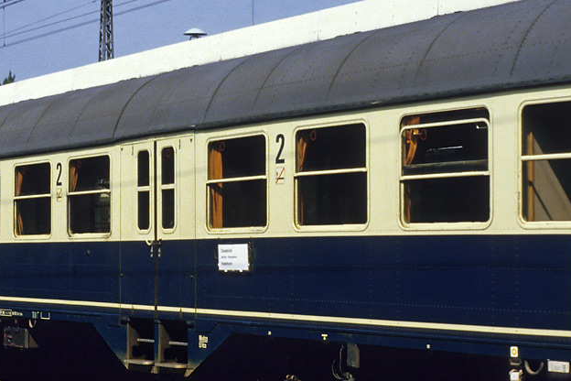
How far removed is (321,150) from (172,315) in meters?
2.66

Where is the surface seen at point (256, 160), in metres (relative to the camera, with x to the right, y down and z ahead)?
(-0.28, -0.29, 9.87)

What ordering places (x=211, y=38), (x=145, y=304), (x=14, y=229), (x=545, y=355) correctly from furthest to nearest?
(x=211, y=38)
(x=14, y=229)
(x=145, y=304)
(x=545, y=355)

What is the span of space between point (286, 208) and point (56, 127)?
14.6 ft

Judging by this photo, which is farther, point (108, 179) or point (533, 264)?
point (108, 179)

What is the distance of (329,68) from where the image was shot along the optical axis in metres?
9.42

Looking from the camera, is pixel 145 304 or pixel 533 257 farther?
pixel 145 304

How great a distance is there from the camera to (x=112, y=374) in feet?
47.0

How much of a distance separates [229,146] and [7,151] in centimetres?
439

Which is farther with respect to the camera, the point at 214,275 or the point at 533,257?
the point at 214,275

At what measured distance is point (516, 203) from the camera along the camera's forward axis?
25.5 ft

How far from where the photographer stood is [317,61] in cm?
969

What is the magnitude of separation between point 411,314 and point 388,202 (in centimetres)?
97

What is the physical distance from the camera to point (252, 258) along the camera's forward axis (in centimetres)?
986

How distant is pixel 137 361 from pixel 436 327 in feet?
13.8

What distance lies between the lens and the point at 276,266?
9.60 meters

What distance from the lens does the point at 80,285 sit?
12.0 metres

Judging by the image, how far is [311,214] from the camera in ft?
30.6

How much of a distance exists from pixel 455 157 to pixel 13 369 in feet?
31.9

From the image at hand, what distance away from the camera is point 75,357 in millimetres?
14066

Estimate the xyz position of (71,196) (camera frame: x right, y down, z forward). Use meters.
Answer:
(-2.62, 0.07, 12.21)

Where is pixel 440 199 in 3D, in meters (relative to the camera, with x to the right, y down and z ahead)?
(1.27, 0.07, 8.39)

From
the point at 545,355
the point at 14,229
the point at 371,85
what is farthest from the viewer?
the point at 14,229
